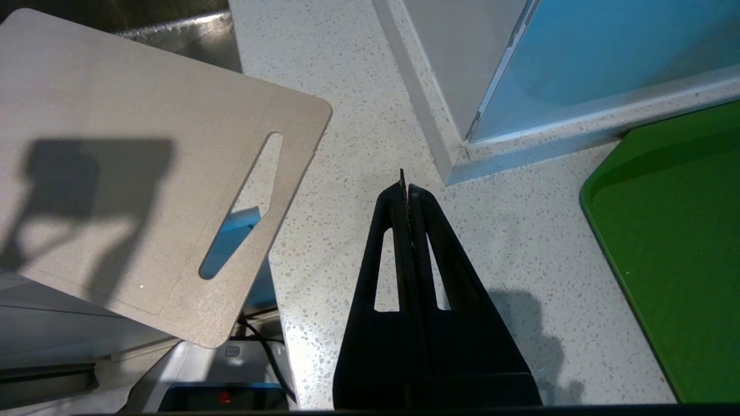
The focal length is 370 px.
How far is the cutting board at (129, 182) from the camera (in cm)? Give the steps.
Physical size ≈ 25.3 cm
Endpoints: (93, 303), (170, 53)
Apparent size = √((170 - 93)² + (303 - 53)²) = 262 px
Depth = focal length · physical size / apparent size = 370 · 25.3 / 262 = 35.7 cm
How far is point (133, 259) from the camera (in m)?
0.309
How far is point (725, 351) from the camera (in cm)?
30.6
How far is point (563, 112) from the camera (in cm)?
34.2
